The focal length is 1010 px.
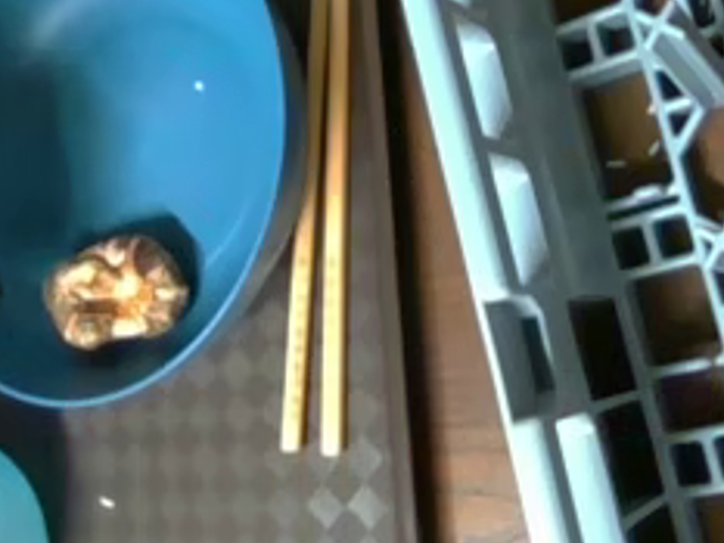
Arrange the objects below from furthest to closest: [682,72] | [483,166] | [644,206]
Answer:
1. [644,206]
2. [682,72]
3. [483,166]

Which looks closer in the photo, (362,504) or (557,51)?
(557,51)

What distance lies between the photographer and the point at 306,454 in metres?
0.383

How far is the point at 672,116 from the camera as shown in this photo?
0.311 metres

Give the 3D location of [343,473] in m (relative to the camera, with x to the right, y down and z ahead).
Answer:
(-0.007, 0.073, 0.375)

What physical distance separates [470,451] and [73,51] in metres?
0.243

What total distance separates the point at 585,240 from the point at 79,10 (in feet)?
0.824

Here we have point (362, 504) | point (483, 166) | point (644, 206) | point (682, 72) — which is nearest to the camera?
point (483, 166)

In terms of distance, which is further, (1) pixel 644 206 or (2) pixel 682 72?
(1) pixel 644 206

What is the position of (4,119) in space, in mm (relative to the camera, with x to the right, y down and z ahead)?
(-160, -69, 446)

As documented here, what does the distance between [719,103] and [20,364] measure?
28.4 cm

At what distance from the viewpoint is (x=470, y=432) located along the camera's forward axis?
0.354 meters

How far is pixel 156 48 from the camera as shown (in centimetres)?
41.8

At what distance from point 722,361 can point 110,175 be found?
0.260 m

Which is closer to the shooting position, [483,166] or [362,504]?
[483,166]

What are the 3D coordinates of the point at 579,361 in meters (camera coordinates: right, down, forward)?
(0.058, 0.024, 0.274)

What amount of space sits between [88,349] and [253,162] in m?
0.102

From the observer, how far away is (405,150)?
1.212 feet

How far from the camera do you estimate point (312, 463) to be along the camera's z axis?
38.2cm

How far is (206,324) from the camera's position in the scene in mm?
388

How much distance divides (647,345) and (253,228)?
15.5 centimetres

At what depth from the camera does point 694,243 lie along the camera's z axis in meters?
0.303

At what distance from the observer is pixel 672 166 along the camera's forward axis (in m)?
0.306
